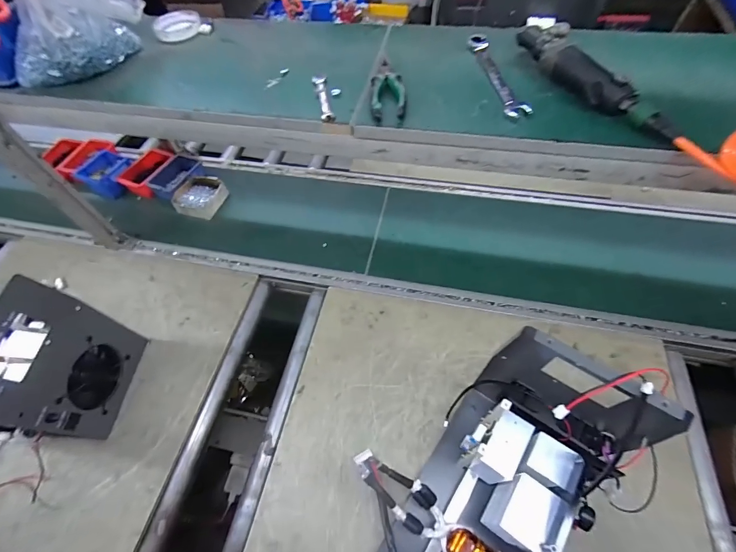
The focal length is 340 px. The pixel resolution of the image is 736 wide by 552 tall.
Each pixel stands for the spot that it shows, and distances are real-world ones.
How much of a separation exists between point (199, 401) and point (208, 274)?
0.301 m

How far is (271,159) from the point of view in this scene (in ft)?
3.592

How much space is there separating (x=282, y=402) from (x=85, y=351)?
1.171 ft

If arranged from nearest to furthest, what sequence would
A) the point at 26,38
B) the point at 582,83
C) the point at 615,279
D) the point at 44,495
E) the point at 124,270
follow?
the point at 582,83 → the point at 26,38 → the point at 44,495 → the point at 615,279 → the point at 124,270

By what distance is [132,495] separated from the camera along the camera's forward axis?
23.52 inches

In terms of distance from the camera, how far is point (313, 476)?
0.602 m

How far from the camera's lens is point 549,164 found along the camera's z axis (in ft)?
1.530

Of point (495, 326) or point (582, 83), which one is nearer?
point (582, 83)

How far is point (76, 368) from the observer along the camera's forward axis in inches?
23.03

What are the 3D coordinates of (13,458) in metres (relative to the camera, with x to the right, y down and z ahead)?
(-0.678, 0.349, 0.658)

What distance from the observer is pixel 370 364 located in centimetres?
70.0

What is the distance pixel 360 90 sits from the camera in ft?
1.689

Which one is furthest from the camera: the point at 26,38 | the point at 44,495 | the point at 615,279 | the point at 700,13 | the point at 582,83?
the point at 700,13

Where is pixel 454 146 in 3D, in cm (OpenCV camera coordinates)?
(11.9, -17.8, 47.3)

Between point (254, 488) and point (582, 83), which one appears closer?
point (582, 83)

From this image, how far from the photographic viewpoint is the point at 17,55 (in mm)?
553

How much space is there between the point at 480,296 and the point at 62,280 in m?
1.002

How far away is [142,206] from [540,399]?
108.5cm

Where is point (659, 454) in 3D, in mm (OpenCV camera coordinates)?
(500, 306, 591)

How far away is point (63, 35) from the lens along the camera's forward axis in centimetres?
52.9

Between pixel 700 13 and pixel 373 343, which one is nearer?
pixel 373 343

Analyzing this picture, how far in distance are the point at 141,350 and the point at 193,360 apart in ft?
0.374

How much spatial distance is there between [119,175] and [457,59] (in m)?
0.950
